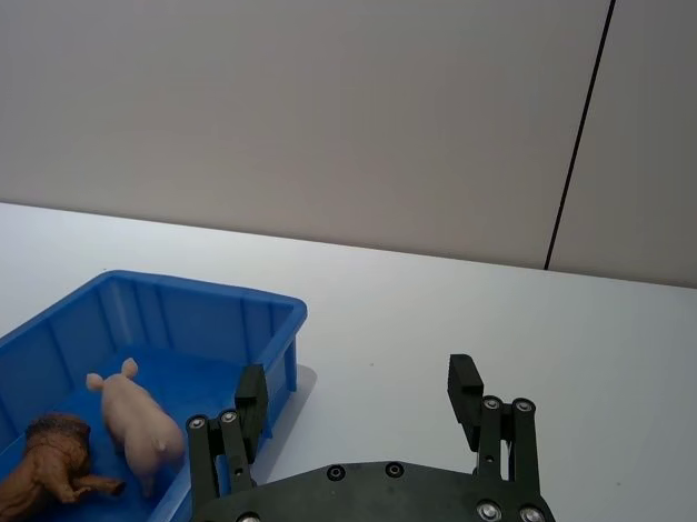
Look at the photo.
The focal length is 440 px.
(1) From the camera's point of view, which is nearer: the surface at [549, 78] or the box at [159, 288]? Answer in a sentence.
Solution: The nearer to the camera, of the surface at [549, 78] and the box at [159, 288], is the box at [159, 288].
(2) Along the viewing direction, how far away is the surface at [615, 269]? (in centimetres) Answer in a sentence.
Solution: Looking through the camera, the surface at [615, 269] is about 49.7 cm away.
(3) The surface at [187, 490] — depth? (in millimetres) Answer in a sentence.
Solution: In camera coordinates, the surface at [187, 490] has a depth of 191 mm.
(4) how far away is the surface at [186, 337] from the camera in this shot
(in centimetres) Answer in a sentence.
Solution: In this image, the depth of the surface at [186, 337] is roughly 36.3 cm.
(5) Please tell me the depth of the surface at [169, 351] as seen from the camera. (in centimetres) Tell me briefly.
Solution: The surface at [169, 351] sits 37.3 cm from the camera.
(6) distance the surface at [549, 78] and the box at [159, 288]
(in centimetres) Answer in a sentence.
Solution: The vector from the surface at [549, 78] to the box at [159, 288] has a length of 41.1 cm.
